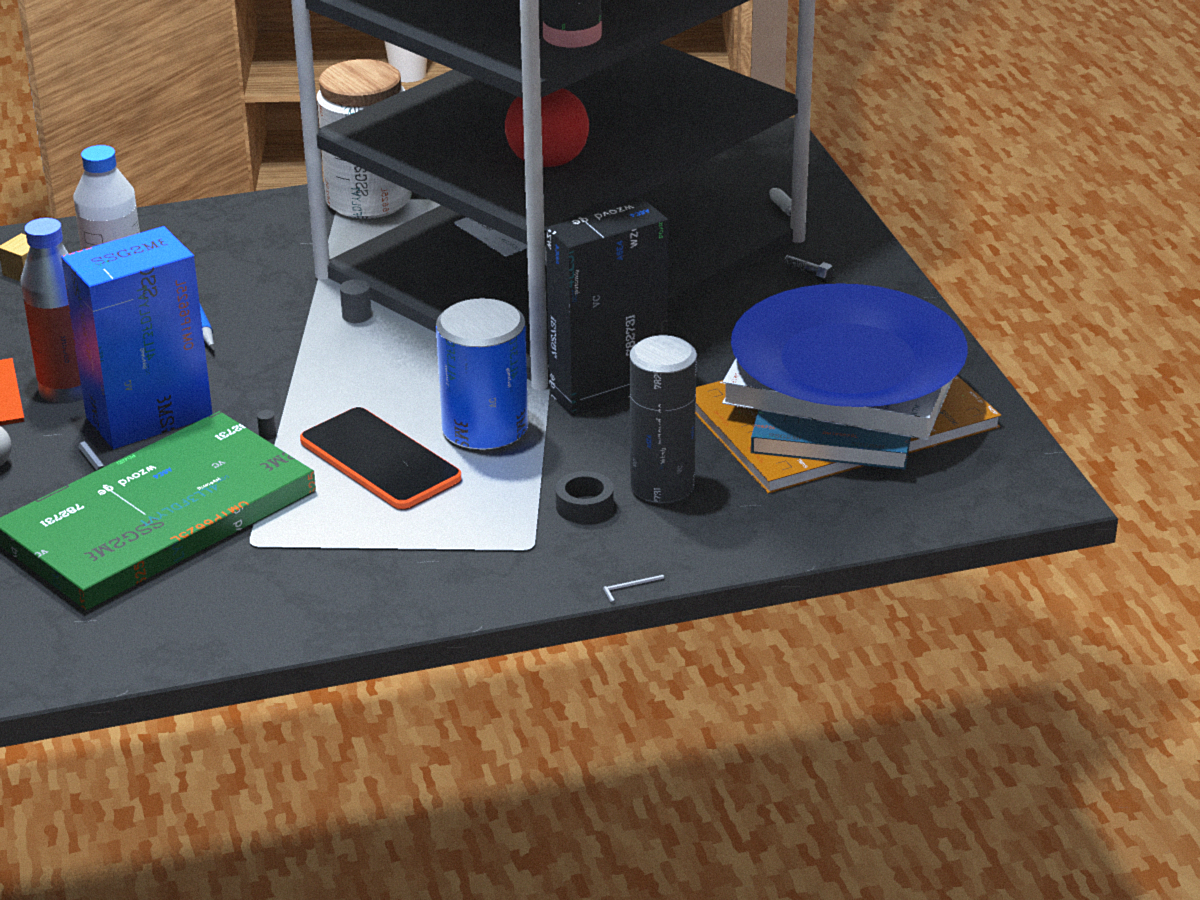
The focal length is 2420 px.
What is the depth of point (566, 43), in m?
2.029
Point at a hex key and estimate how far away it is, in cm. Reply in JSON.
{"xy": [629, 584], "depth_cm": 188.8}
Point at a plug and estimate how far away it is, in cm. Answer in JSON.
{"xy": [781, 200], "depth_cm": 238.9}
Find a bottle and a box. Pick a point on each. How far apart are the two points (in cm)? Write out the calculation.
Bottle: at (49, 313), depth ≈ 206.5 cm
Box: at (603, 301), depth ≈ 204.4 cm
Offset in the image plane ≈ 47.3 cm
Depth offset = 206.5 - 204.4 = 2.1 cm
Total distance = √(offset in the image plane² + depth offset²) = √(47.3² + 2.1²) = 47.3 cm
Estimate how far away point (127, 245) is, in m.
2.020
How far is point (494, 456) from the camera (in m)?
2.037
